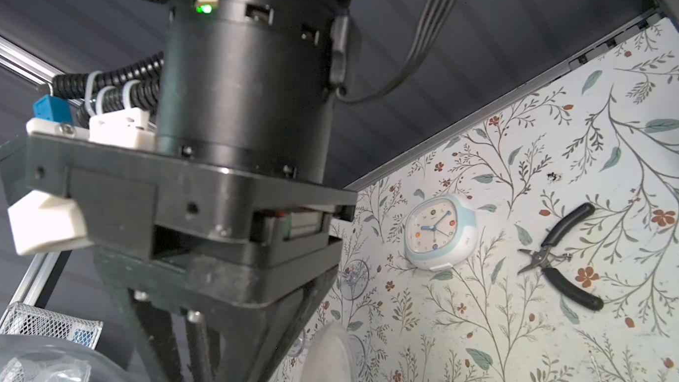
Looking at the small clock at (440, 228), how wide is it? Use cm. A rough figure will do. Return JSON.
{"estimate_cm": 10}

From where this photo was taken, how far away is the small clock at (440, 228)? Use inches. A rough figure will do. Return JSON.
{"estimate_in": 18}

